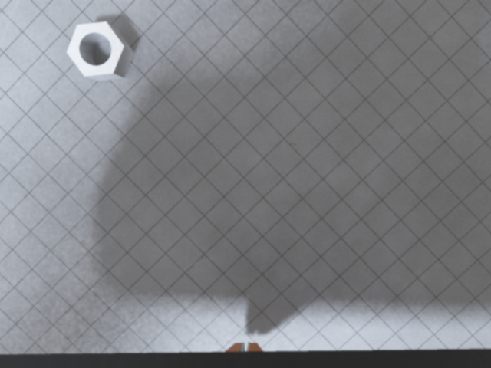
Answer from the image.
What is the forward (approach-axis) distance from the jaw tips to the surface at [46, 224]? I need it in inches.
0.4 in
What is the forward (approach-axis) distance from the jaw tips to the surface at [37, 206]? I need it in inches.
0.4 in
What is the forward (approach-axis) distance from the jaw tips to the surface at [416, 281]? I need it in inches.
0.2 in
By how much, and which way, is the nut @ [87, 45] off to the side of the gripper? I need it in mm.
52 mm left
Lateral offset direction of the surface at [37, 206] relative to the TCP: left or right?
left
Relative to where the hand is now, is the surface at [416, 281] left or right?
right
